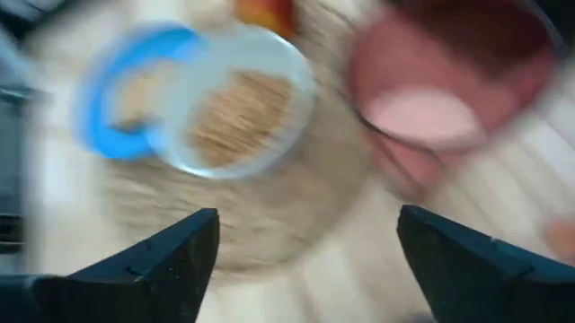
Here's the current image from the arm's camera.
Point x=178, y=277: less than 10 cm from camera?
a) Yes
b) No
a
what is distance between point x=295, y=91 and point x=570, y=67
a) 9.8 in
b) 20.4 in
a
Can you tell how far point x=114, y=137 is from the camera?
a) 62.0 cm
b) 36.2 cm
b
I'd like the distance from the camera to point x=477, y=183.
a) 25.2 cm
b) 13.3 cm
a
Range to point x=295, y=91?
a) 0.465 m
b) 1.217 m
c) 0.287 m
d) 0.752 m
c
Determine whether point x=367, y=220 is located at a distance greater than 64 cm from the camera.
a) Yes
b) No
b
